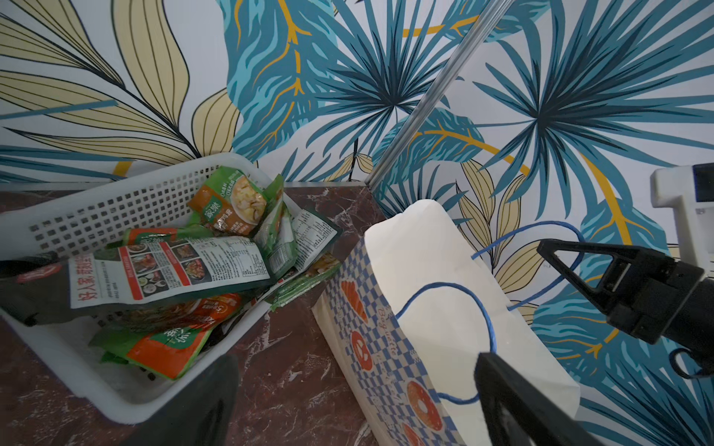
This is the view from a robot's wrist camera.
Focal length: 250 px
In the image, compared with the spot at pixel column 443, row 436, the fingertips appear higher.
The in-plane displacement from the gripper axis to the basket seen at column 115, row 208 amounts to 0.34 m to the left and 0.06 m down.
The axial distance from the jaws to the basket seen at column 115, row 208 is 0.26 m.
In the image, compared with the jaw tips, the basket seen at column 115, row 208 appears higher.
